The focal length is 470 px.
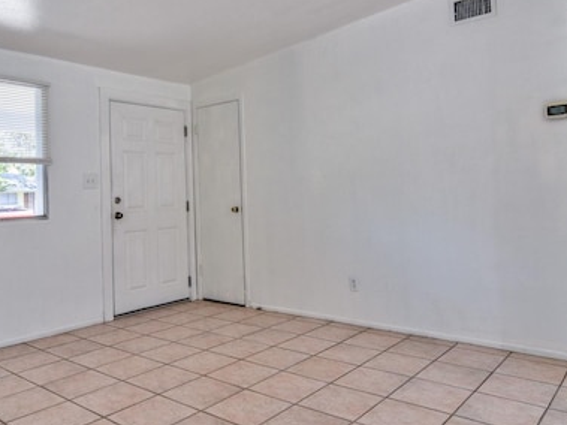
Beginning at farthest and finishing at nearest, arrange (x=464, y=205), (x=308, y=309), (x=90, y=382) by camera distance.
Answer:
(x=308, y=309) → (x=464, y=205) → (x=90, y=382)

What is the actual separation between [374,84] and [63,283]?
3012mm

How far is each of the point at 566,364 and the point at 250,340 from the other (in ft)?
6.69

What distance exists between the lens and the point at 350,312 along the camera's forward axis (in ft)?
13.1

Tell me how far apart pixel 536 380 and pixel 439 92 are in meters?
1.93

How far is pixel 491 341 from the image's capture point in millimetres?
3350

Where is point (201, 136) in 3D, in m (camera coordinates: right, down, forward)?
(-0.87, -0.80, 4.87)

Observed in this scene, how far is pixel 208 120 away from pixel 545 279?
3.25 m

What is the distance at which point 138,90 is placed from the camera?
4.40 meters

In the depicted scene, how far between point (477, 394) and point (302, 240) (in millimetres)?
1937

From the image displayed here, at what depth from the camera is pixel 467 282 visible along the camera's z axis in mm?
3416

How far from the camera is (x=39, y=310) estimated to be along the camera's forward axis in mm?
3728

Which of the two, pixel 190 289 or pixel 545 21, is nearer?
pixel 545 21

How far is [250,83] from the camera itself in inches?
175

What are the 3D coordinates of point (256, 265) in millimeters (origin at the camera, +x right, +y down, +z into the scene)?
(-268, 498, 4568)

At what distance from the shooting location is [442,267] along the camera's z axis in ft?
11.5

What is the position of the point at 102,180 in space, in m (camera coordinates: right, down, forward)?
(-1.63, -0.29, 4.13)

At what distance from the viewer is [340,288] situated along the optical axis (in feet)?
13.2

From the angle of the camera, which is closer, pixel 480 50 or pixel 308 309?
pixel 480 50

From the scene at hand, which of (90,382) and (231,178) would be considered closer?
(90,382)

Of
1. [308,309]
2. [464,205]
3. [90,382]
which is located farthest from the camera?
[308,309]

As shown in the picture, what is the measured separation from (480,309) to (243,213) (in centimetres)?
223

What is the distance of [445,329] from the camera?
3539 millimetres
